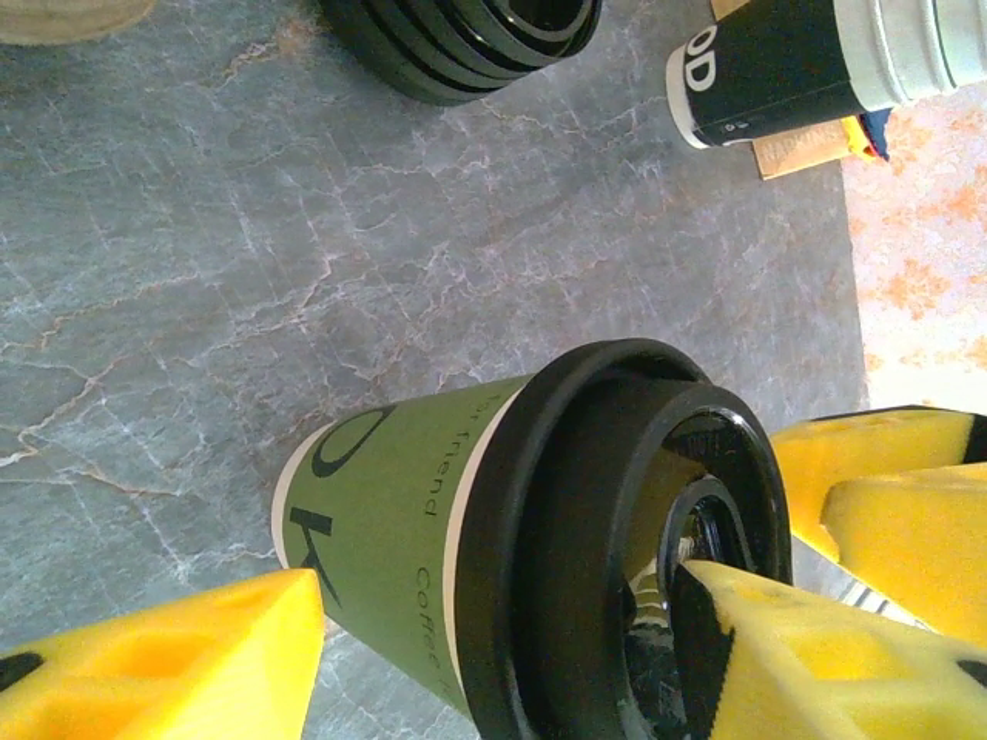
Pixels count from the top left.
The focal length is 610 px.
- what's the side-to-side gap from the fingers to the coffee at (401,540)
A rough figure will do.
- From here, 17 millimetres to the left.
- If I'm looking through this camera, how far away is the coffee at (401,540)? A rough figure will do.
- Its depth is about 113 millimetres.
